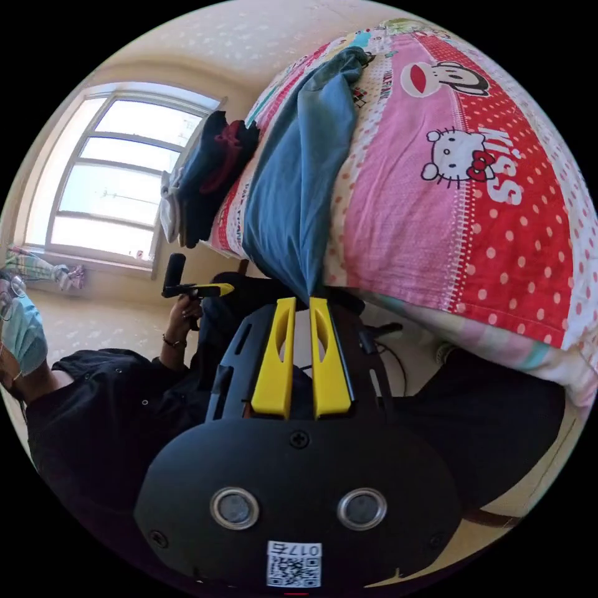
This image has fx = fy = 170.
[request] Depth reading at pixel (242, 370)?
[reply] ~2.8 inches
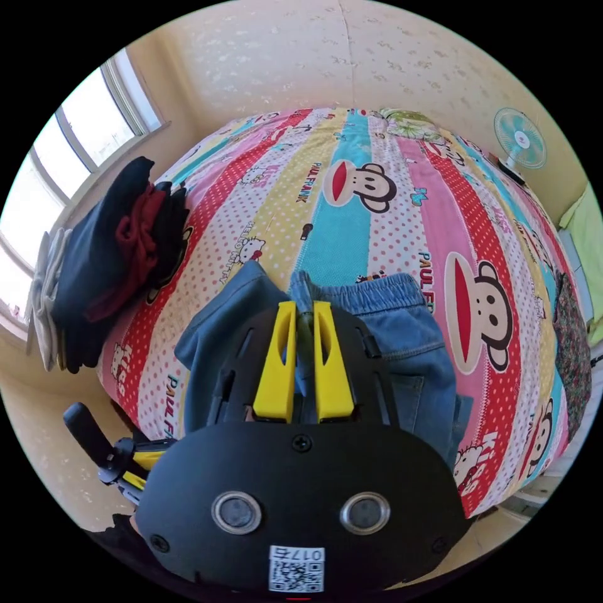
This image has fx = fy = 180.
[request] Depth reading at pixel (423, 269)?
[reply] ~9.9 inches
